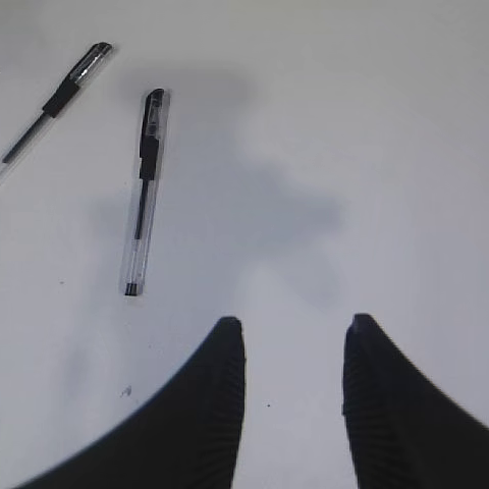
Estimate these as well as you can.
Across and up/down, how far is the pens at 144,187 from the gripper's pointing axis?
10.1cm left / 5.0cm down
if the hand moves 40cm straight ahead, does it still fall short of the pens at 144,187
Nope
